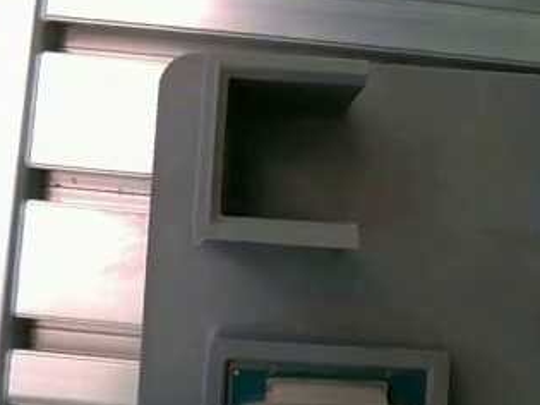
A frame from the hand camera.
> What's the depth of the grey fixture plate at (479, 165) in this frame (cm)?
approximately 18 cm
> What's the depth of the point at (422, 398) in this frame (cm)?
approximately 16 cm
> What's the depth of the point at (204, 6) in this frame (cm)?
approximately 18 cm
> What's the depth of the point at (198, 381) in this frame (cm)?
approximately 17 cm
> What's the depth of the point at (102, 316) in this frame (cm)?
approximately 18 cm
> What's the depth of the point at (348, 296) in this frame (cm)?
approximately 17 cm
